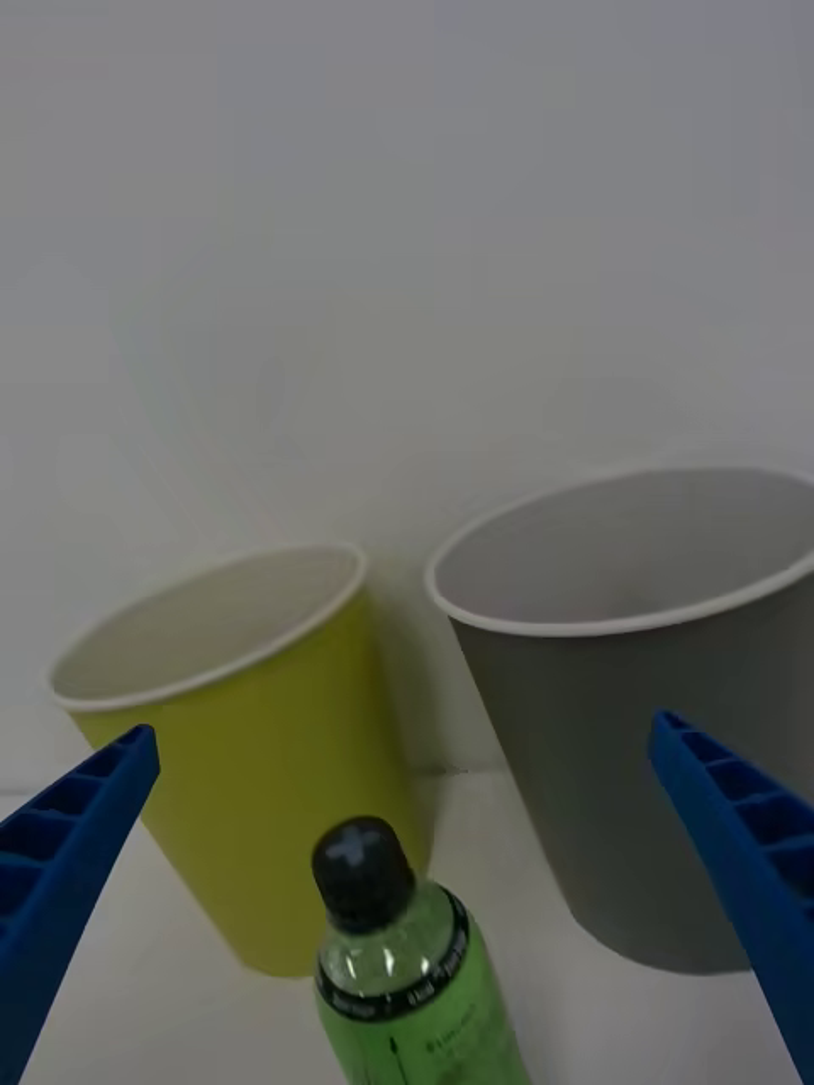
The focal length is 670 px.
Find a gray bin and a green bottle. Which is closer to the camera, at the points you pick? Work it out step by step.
Gray bin: pixel (572, 631), depth ≈ 26.8 cm
Green bottle: pixel (397, 977), depth ≈ 21.3 cm
Comparison: 21.3 < 26.8
Answer: green bottle
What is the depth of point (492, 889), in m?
0.441
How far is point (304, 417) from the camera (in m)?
0.468
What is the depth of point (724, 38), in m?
0.332
